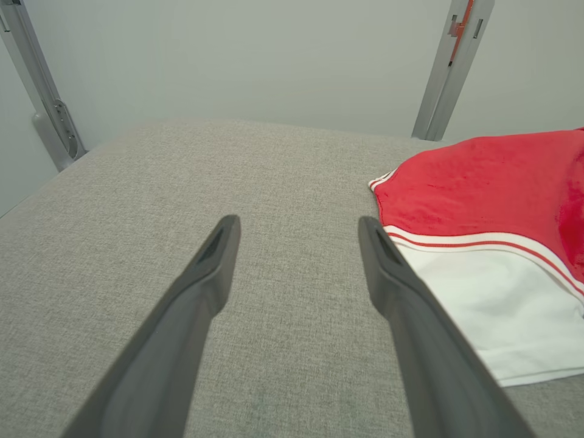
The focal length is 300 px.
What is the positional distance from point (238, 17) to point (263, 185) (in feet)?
1.670

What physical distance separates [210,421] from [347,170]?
10.35 inches

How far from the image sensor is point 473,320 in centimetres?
18.9

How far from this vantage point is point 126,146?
38.3 cm

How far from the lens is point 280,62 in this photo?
661 mm

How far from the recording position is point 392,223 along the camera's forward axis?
249mm

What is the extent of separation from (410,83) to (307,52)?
0.238 meters

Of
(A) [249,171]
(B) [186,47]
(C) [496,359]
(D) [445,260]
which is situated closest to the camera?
(C) [496,359]

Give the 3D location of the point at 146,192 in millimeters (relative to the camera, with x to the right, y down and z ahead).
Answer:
(-146, -27, 297)

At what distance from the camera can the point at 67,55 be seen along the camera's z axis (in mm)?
720

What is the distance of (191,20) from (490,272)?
73.1 centimetres

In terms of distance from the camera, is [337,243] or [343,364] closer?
[343,364]

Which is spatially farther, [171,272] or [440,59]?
[440,59]

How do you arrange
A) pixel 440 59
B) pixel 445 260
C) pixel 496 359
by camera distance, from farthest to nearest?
pixel 440 59, pixel 445 260, pixel 496 359

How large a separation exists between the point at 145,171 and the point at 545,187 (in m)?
0.384

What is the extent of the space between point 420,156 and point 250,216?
0.187 m

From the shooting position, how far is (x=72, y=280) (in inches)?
8.66

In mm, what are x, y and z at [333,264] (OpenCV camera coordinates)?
(33, 36, 234)

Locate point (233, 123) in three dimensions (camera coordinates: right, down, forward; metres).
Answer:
(-0.088, -0.145, 0.445)

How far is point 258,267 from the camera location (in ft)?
0.756

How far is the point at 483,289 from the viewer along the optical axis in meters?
0.197

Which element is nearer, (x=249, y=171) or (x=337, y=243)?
(x=337, y=243)

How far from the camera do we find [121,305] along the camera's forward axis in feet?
0.675
